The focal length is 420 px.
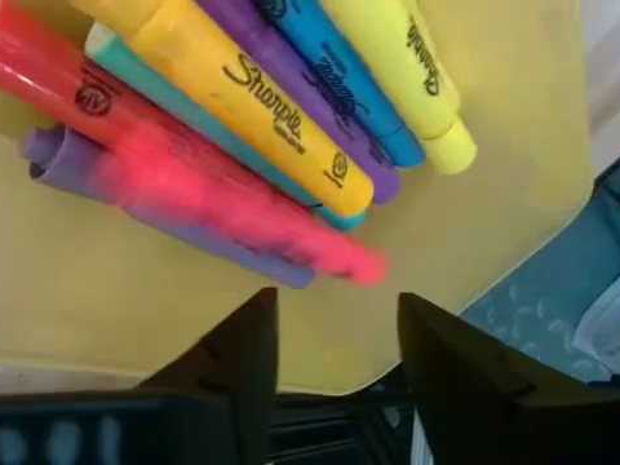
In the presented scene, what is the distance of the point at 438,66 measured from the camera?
12.0 cm

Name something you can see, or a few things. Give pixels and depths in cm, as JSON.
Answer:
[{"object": "blurred pink marker", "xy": [238, 206], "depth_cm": 12.7}]

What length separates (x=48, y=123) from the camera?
113mm

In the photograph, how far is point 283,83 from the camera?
0.385 ft

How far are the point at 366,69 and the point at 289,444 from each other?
0.317 m

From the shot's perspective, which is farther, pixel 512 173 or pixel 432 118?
pixel 512 173

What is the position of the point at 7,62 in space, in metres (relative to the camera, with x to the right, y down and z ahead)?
(-0.063, -0.035, 0.086)

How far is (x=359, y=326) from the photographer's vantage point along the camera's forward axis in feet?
0.620

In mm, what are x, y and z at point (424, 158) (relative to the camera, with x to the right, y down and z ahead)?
(44, -29, 164)

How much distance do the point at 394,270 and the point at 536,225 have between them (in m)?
0.060

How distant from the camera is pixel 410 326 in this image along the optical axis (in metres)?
0.094

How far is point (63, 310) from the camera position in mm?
161

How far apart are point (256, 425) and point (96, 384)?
0.163m

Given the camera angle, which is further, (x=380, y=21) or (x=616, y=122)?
(x=616, y=122)

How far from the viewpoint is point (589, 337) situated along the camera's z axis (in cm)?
70.6

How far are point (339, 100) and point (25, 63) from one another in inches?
3.20

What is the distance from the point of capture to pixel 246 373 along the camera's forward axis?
0.066 metres

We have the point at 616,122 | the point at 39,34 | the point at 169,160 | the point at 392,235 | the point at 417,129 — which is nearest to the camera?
the point at 39,34
